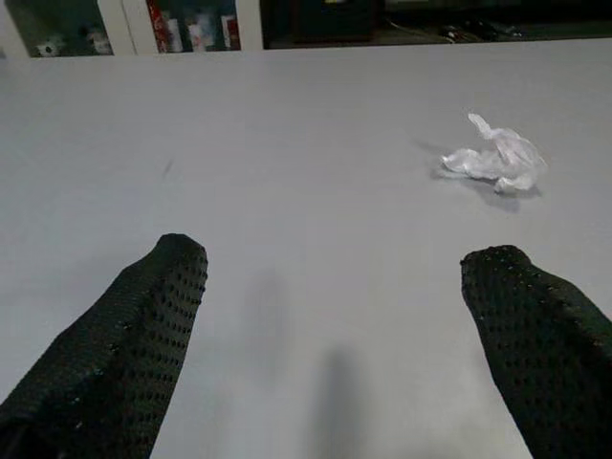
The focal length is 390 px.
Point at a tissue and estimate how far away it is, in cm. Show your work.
Pixel: (514, 164)
Edge pixels: (487, 179), (509, 129)
Span in the image = sqrt((509 - 487)^2 + (179 - 129)^2) = 55 px
Real span: about 4.0 cm
Distance = focal length * real span / span in the image = 390 * 4.0 / 55 = 28.4 cm
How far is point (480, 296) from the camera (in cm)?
9.3
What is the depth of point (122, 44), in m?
1.01
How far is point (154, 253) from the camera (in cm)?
8.5
